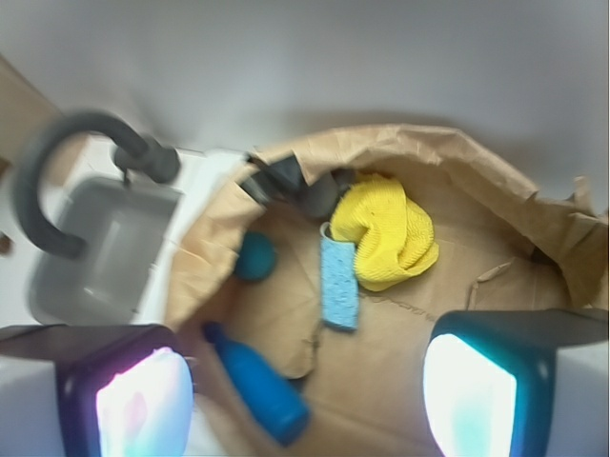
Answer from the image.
Versus the opened brown paper bag seen at <496, 182>, is the blue sponge further right or further left in the image?
Left.
Given the teal ball, is the opened brown paper bag seen at <496, 182> left or right of it in the image?
Right.
Measured from the camera's view, what's the offset of the blue bottle seen at <258, 386> from the yellow cloth seen at <386, 229> in left/right, up/down and forward/back? (in millimeters)
92 mm to the left, 106 mm down, 21 mm back.
Relative to the teal ball, is the opened brown paper bag seen at <496, 182> up or down in the image?
Up.
